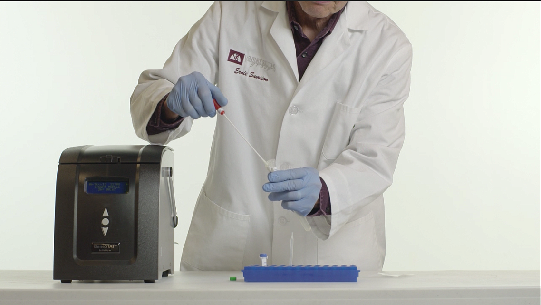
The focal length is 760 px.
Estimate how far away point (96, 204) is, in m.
1.438
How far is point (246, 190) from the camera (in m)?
1.787
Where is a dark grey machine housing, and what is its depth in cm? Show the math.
Position in the image: (114, 213)
Opposite edges: (101, 280), (126, 145)
Span in pixels = √((126 − 101)² + (280 − 145)²) = 137 px
Actual span ≈ 25.7 cm
Depth = focal length × actual span / span in pixels = 760 × 25.7 / 137 = 142.6 cm
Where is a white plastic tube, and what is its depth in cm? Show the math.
Position in the image: (299, 216)
Opposite edges: (268, 160), (308, 231)
Span in pixels = √((308 − 268)² + (231 − 160)²) = 81 px
Actual span ≈ 16.8 cm
Depth = focal length × actual span / span in pixels = 760 × 16.8 / 81 = 157.6 cm
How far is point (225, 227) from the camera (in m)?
1.781
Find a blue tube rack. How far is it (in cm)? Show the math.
Position in the image: (301, 273)
Opposite edges: (242, 273), (358, 272)
Span in pixels = √((358 − 242)² + (273 − 272)²) = 116 px
Actual span ≈ 20.8 cm
Depth = focal length × actual span / span in pixels = 760 × 20.8 / 116 = 136.3 cm
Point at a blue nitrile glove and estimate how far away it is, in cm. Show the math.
Position in the image: (195, 97)
Opposite edges: (167, 96), (227, 98)
Span in pixels = √((227 − 167)² + (98 − 96)²) = 60 px
Actual span ≈ 12.3 cm
Depth = focal length × actual span / span in pixels = 760 × 12.3 / 60 = 155.8 cm
